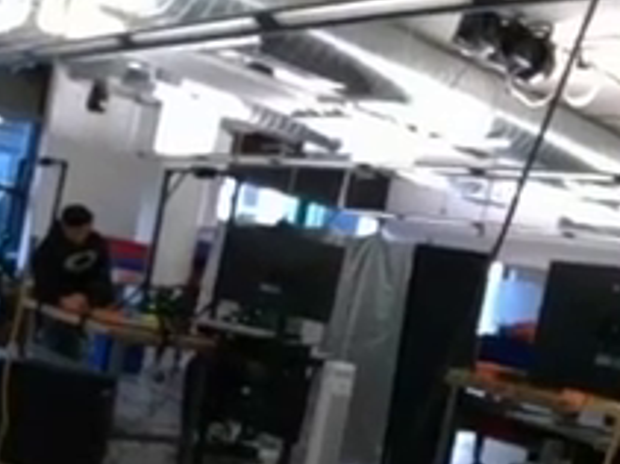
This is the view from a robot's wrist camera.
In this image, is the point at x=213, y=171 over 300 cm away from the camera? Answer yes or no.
Yes.

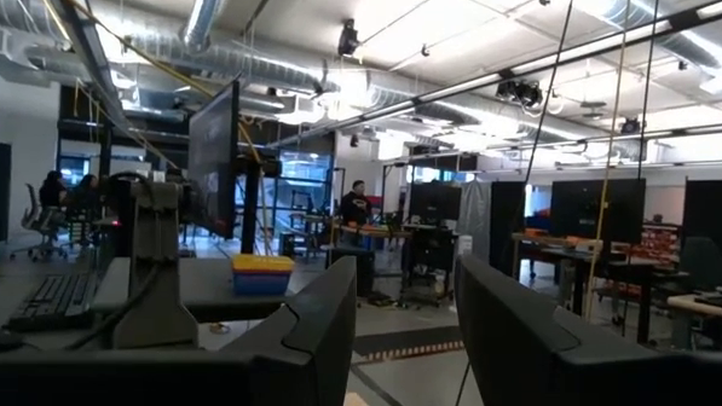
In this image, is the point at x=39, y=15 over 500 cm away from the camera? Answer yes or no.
No.

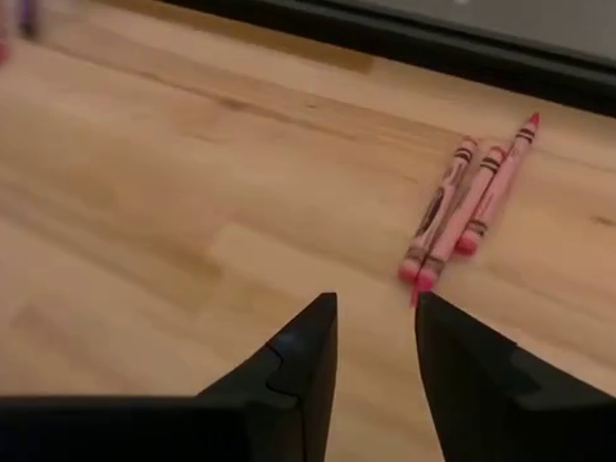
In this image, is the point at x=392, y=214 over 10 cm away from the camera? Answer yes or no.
Yes.

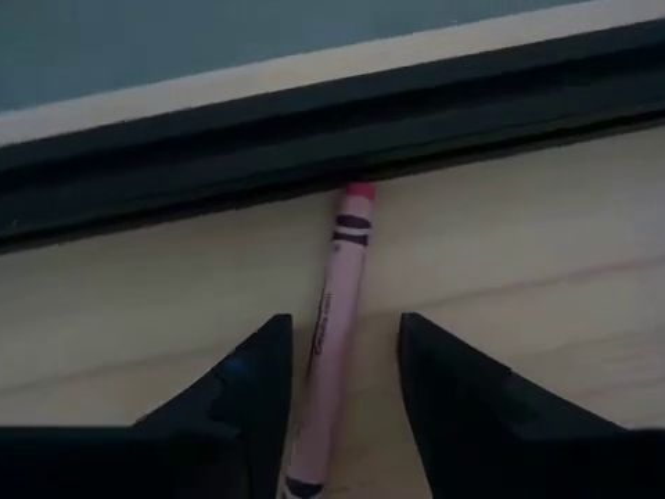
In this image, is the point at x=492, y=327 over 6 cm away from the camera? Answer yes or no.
Yes.

